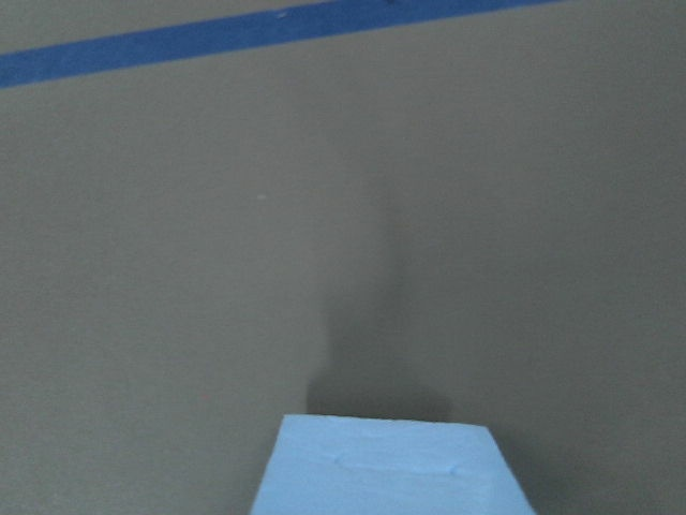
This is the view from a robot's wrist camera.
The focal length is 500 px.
The estimated depth of the point at 473,325 from the camera is 16.5 centimeters.
The range from the camera to the point at 564,132 is 16.4 centimeters.
Looking through the camera, the point at 49,256 is about 16.7 centimeters away.
The vector from the point at 402,413 to the point at 185,79 has a length of 13.2 centimeters.
Relative to the camera, the point at 259,373 sits at a depth of 16.8 centimeters.
From where the picture was taken, the point at 522,81 is about 16.3 centimeters away.
